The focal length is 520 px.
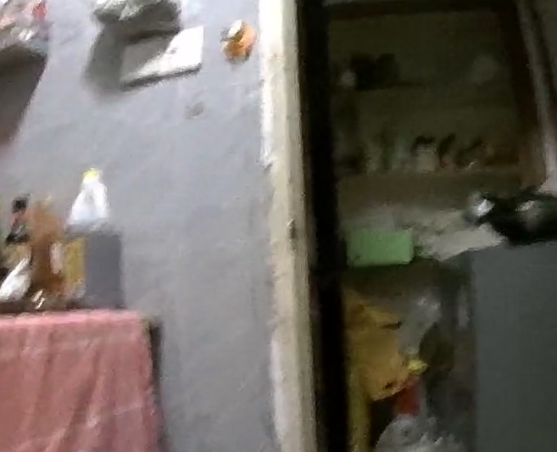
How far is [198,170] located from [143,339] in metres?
0.313

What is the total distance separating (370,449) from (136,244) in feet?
3.949

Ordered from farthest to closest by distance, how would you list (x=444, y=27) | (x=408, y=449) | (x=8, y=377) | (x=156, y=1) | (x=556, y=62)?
1. (x=444, y=27)
2. (x=556, y=62)
3. (x=408, y=449)
4. (x=156, y=1)
5. (x=8, y=377)

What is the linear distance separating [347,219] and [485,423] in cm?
115.8

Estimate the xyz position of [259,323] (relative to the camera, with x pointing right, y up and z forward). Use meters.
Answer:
(-0.032, -0.164, 0.871)

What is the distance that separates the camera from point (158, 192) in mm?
943

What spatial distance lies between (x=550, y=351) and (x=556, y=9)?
1.324 m

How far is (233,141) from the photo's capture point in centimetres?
92.7

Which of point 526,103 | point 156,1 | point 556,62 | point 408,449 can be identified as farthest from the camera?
point 526,103

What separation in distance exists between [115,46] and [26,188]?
1.144 ft

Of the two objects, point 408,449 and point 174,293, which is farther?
point 408,449

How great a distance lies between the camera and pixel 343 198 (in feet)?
6.987

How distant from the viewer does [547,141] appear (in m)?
1.875

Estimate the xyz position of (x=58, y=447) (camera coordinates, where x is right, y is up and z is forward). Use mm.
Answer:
(-277, -261, 560)

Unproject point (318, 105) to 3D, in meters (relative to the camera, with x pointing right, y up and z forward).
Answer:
(0.140, 0.444, 1.877)

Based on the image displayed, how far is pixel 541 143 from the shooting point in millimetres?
1919

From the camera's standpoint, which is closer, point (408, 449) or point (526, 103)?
point (408, 449)

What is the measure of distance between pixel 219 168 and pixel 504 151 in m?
1.531

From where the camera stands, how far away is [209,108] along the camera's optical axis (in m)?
0.945

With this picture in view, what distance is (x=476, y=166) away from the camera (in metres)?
2.054

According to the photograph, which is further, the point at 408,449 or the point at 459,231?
the point at 459,231

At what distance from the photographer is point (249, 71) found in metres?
0.941

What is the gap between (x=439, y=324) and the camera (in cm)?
155.5
